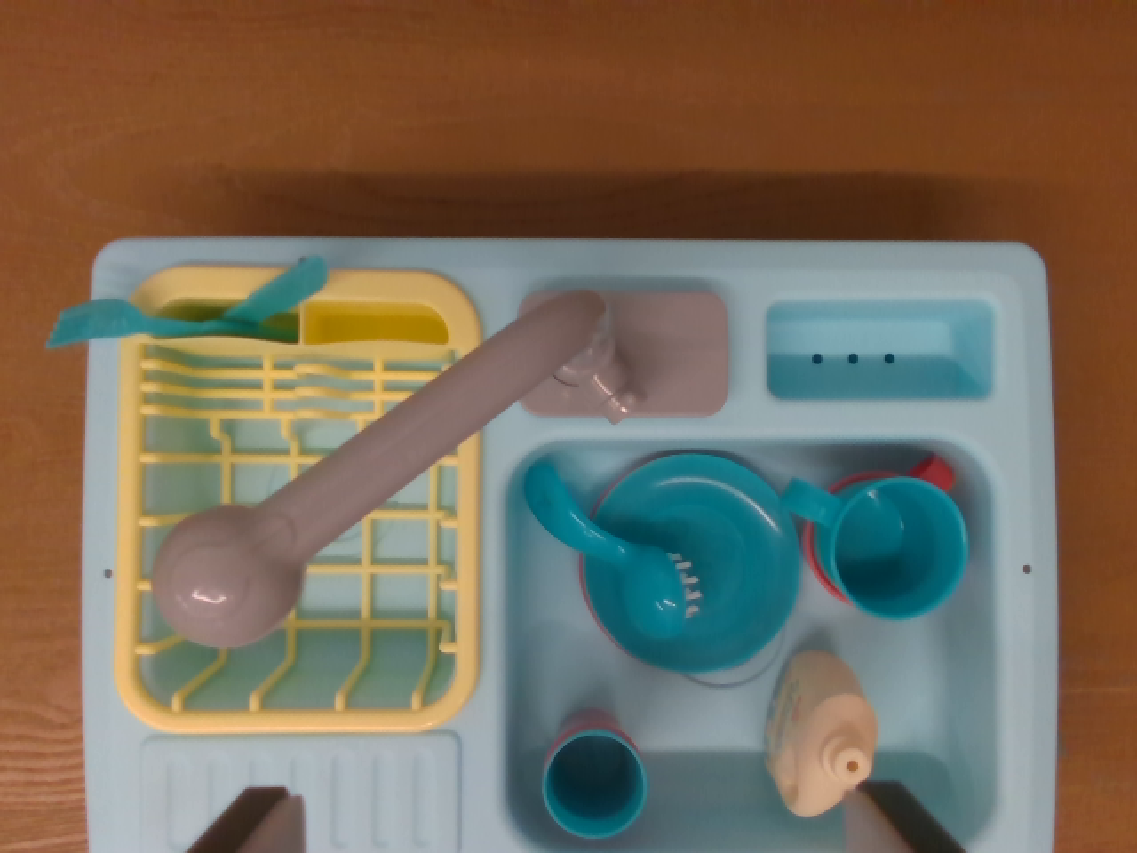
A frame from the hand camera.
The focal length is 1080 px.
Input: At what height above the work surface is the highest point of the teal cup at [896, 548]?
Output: Approx. 11.4 cm
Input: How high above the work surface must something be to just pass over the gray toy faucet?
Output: Approx. 30.2 cm
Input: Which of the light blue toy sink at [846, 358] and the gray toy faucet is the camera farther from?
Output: The light blue toy sink
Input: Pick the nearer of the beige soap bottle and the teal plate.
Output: The beige soap bottle
